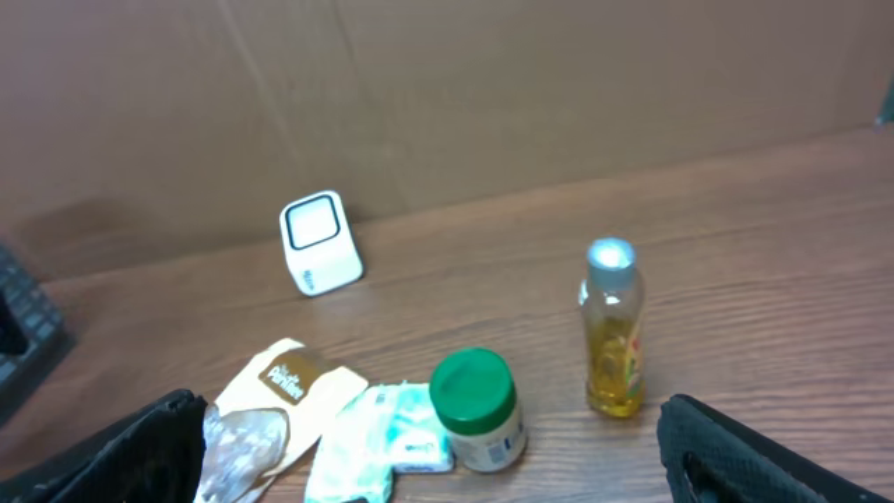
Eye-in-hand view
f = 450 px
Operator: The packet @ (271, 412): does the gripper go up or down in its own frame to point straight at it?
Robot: Down
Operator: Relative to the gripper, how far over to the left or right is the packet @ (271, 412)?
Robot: Left by 0.167 m
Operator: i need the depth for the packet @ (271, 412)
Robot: Roughly 0.436 m
